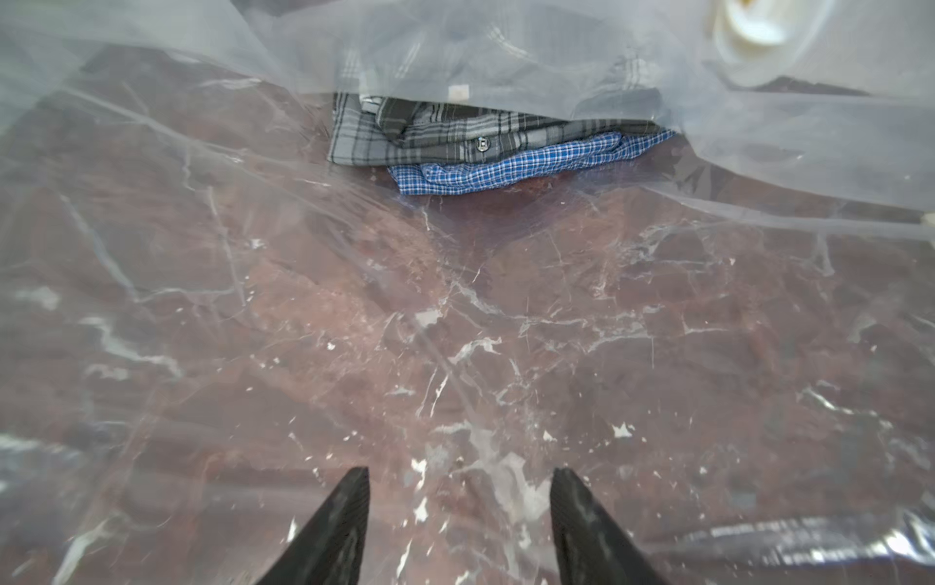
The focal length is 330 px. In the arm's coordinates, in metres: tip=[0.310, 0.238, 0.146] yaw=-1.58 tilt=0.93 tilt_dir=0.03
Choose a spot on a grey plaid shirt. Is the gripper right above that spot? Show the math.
Grey plaid shirt: pixel (414, 132)
Spot straight below the gripper: (473, 476)
Error right in the image ≈ -0.053 m
Error up in the image ≈ 0.272 m
Image right, in the arm's axes = (cos(yaw), sin(yaw)) = (cos(-1.58), sin(-1.58)) = (-0.009, -1.000)
Image up, in the arm's axes = (-sin(yaw), cos(yaw)) = (1.000, -0.009)
Move = error right × image right + error up × image up = -0.053 × (-0.009, -1.000) + 0.272 × (1.000, -0.009) = (0.272, 0.051) m
New position = tip + move = (0.310, 0.238) + (0.272, 0.051) = (0.582, 0.289) m
Distance to move = √(0.272² + 0.051²) = 0.277 m
Lined up (within 0.02 m)? 0.277 ≥ 0.02, so no
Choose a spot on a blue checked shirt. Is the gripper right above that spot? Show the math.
Blue checked shirt: pixel (430, 177)
Spot straight below the gripper: (473, 476)
Error right in the image ≈ -0.037 m
Error up in the image ≈ 0.230 m
Image right, in the arm's axes = (cos(yaw), sin(yaw)) = (cos(-1.58), sin(-1.58)) = (-0.009, -1.000)
Image up, in the arm's axes = (-sin(yaw), cos(yaw)) = (1.000, -0.009)
Move = error right × image right + error up × image up = -0.037 × (-0.009, -1.000) + 0.230 × (1.000, -0.009) = (0.230, 0.035) m
New position = tip + move = (0.310, 0.238) + (0.230, 0.035) = (0.540, 0.273) m
Distance to move = √(0.230² + 0.035²) = 0.233 m
Lined up (within 0.02 m)? 0.233 ≥ 0.02, so no
